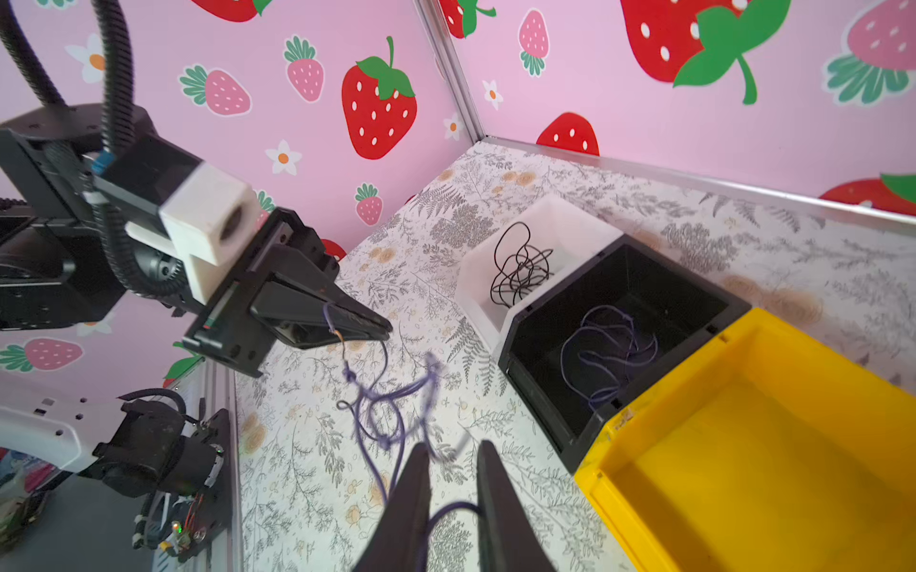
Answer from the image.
the yellow bin located at (752, 467) along-axis offset from the jaw tips = 9.7cm
the yellow bin located at (752, 467) offset left or right of the jaws = 22.5cm right
the black plastic bin located at (675, 304) distance along gripper axis = 20.4cm
end effector lateral offset to the black plastic bin located at (675, 304) = 21.1cm right
the yellow bin located at (752, 467) vertical alignment error from the gripper's centerline, hand camera = 13.9cm down
